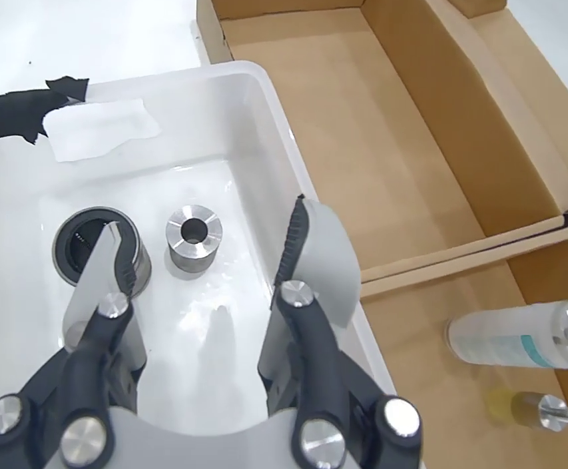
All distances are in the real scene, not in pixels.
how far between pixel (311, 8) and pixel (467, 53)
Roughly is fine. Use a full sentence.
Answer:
The distance separating pixel (311, 8) and pixel (467, 53) is roughly 177 millimeters.
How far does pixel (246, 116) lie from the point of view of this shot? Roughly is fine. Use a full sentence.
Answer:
The distance between the lens and pixel (246, 116) is 233 millimeters.
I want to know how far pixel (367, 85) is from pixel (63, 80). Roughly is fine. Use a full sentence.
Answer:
A string stretched from pixel (367, 85) to pixel (63, 80) would measure 298 millimeters.
